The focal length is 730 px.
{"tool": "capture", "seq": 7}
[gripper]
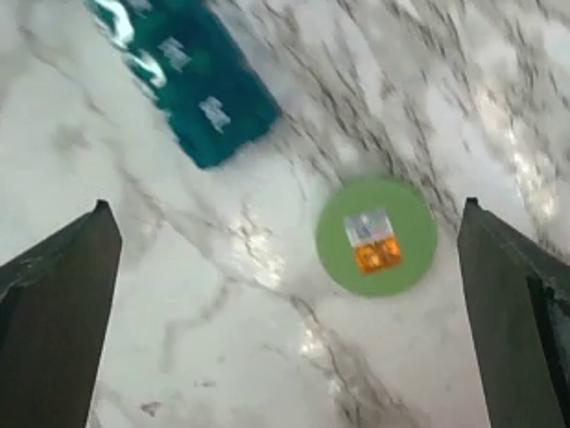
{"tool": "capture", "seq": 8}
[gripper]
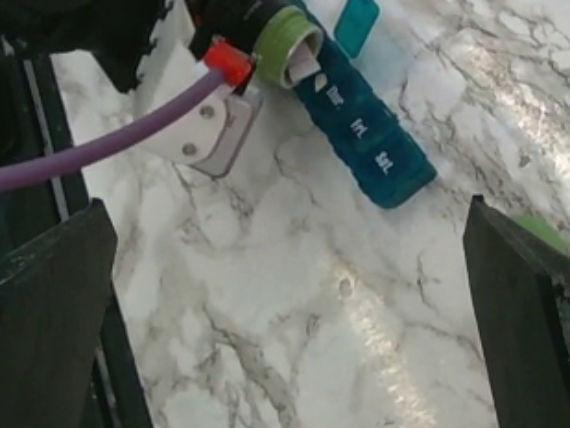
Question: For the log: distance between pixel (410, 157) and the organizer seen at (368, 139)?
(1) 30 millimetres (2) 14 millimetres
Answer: 1

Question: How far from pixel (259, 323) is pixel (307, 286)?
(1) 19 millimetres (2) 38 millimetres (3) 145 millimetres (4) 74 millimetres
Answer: 2

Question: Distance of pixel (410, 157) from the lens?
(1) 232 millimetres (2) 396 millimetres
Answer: 2

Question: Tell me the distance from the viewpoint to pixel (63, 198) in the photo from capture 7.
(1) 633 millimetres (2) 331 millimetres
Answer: 2

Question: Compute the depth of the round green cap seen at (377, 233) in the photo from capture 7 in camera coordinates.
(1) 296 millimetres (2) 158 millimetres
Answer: 1

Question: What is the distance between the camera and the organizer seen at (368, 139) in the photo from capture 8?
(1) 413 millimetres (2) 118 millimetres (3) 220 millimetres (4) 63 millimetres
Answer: 1

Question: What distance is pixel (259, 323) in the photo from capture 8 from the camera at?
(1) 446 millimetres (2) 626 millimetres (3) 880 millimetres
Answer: 1

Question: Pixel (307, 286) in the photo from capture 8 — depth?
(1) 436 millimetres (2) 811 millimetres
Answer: 1

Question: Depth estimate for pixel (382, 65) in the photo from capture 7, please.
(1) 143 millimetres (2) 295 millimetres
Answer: 2

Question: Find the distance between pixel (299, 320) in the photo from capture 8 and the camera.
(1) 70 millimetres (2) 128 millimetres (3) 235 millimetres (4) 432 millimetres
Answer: 4

